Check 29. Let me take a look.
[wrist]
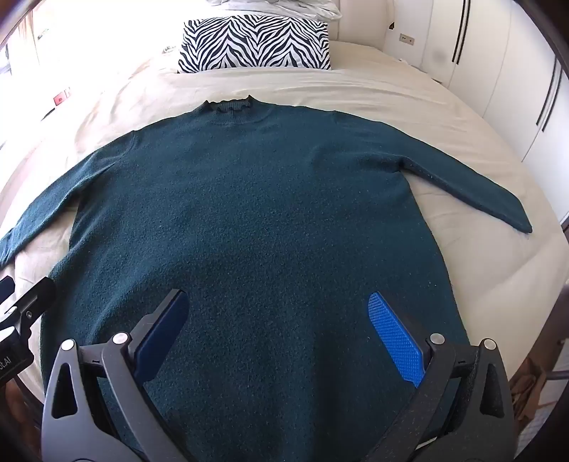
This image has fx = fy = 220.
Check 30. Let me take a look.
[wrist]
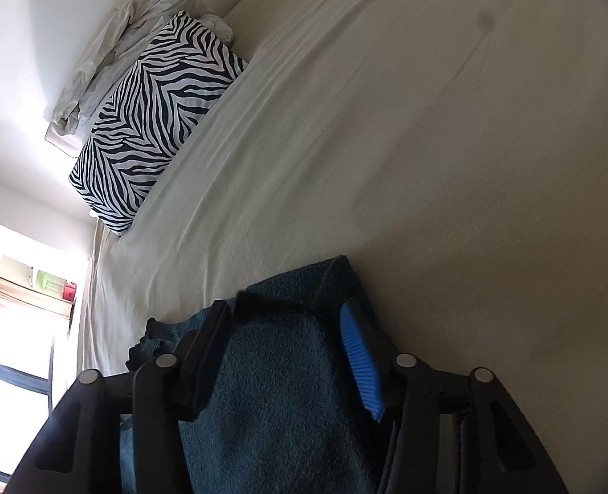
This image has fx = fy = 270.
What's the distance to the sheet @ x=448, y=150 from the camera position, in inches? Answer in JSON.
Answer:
{"value_in": 5.6}
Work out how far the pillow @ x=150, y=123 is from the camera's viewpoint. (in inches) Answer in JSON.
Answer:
{"value_in": 19.8}
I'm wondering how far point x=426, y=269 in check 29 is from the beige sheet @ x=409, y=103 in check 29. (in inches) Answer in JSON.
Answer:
{"value_in": 19.9}
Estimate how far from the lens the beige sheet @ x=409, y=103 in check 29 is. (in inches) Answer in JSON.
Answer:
{"value_in": 17.6}
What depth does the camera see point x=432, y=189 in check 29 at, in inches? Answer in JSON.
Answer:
{"value_in": 10.1}
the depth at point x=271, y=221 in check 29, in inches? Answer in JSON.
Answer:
{"value_in": 8.8}
